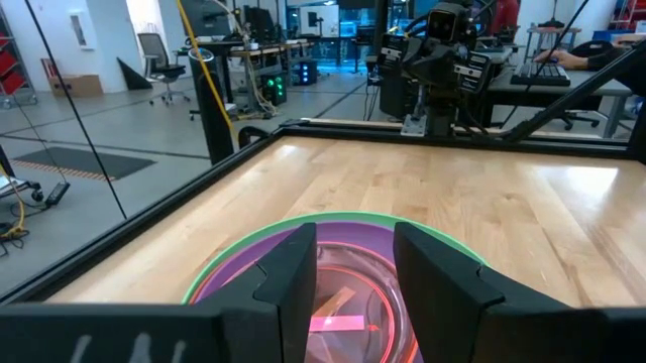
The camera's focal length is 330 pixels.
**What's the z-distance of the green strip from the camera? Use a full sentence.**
From the viewpoint of this photo, the green strip is 35.9 centimetres away.

